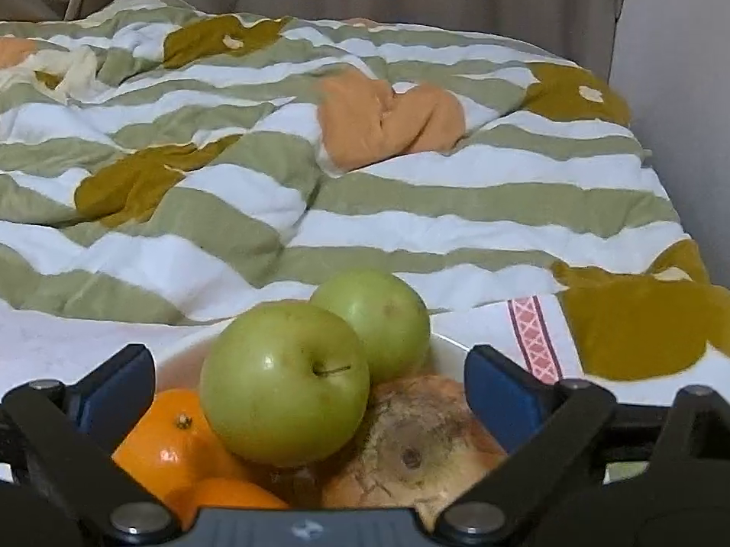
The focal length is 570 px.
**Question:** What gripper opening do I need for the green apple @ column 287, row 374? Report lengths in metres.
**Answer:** 0.054 meters

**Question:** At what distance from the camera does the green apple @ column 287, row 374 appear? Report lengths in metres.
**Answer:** 0.165 meters

